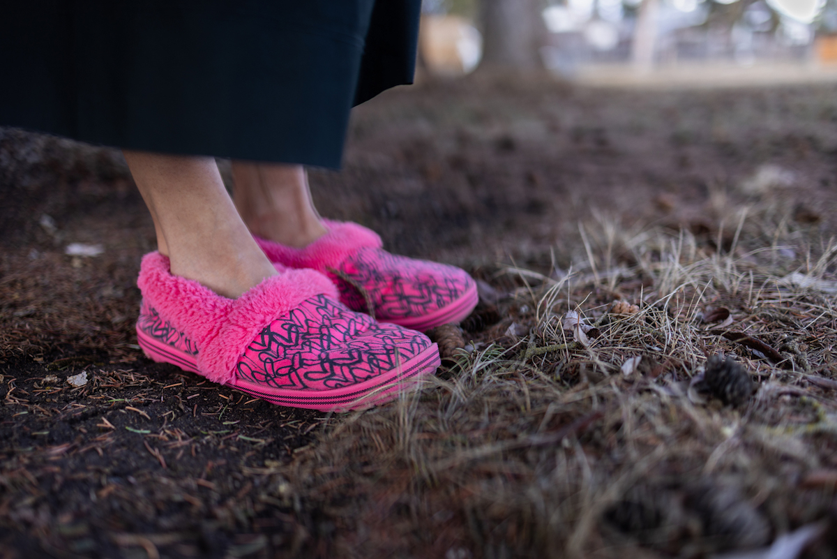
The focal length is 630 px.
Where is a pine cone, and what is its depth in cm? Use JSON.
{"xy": [728, 379], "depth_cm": 44.1}
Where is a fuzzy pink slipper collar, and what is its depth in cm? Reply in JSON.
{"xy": [223, 312], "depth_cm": 53.7}
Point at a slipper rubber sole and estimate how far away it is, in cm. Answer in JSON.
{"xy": [314, 398], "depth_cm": 51.5}
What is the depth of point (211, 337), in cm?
53.4
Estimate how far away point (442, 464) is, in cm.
41.1
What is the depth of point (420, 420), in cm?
46.4
